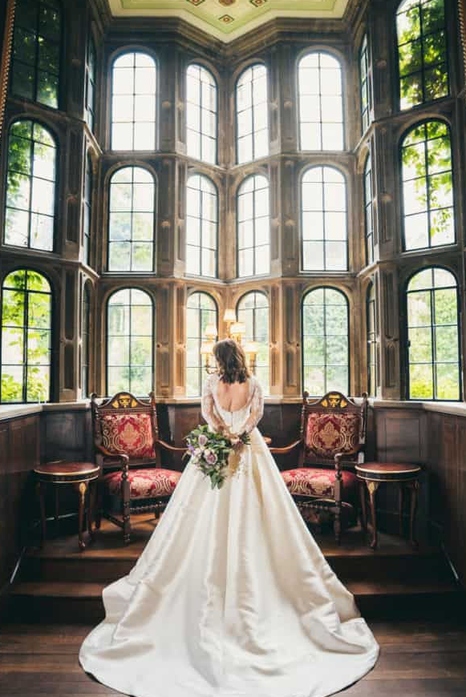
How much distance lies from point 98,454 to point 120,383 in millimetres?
1404

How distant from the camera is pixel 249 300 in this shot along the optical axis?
6.48 metres

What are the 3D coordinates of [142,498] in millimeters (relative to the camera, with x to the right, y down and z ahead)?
(-744, 1231, 4420)

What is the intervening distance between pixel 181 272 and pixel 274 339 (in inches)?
52.7

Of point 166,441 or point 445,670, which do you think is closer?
point 445,670

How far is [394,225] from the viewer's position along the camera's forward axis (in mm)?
5330

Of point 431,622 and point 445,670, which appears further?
point 431,622

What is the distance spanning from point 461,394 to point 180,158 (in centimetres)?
407

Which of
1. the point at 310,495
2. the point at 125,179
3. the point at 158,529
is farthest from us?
the point at 125,179

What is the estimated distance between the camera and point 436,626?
356cm

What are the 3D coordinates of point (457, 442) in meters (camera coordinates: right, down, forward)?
(1.66, 0.69, 3.93)

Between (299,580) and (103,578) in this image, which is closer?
(299,580)

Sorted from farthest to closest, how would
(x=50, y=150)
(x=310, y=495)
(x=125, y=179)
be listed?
(x=125, y=179) → (x=50, y=150) → (x=310, y=495)

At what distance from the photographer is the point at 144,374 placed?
611cm

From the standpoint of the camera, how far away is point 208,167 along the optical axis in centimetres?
656

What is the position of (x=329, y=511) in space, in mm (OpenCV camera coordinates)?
(800, 1352, 4463)

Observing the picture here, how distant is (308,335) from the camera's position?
6.15m

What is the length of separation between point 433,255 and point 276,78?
310 centimetres

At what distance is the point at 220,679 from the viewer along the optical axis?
2694 millimetres

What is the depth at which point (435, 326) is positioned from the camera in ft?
16.6

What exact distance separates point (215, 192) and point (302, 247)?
1.39 metres

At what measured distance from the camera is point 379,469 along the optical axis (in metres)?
4.23

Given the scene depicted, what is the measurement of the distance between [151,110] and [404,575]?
565cm
